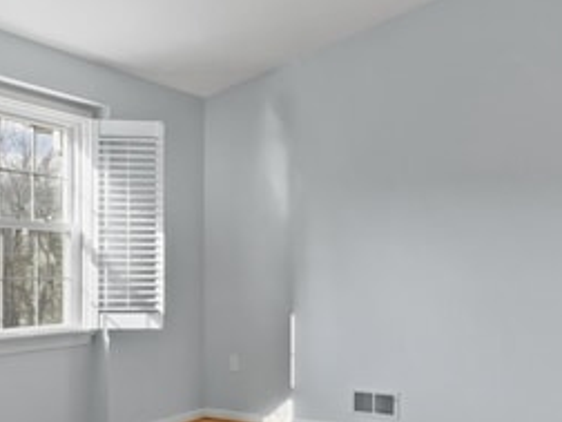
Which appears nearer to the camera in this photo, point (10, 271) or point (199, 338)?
point (10, 271)

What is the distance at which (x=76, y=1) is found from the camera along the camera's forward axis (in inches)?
158

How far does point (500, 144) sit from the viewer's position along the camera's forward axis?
178 inches

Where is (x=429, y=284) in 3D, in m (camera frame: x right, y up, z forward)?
(0.94, -0.47, 4.64)

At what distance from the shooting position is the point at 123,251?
15.4 feet

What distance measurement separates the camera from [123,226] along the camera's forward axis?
15.4 feet

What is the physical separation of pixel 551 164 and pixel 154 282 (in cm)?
253

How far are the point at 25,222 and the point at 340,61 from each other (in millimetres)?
2292

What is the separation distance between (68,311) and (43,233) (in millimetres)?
516

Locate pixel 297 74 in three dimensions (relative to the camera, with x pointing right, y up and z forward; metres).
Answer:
(0.12, 0.93, 5.29)

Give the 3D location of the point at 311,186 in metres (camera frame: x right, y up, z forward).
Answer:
(0.21, 0.16, 5.16)

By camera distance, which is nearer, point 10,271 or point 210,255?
point 10,271

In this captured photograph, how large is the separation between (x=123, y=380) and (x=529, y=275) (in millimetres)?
2646

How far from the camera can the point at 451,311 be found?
14.9 feet

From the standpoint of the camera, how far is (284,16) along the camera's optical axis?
4651mm

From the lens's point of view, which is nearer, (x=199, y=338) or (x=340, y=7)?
(x=340, y=7)

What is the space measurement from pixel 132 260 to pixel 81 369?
30.0 inches

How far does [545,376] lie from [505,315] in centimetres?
42

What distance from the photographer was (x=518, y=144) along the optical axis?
4.46 metres

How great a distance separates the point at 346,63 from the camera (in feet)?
16.7

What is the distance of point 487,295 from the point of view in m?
4.45
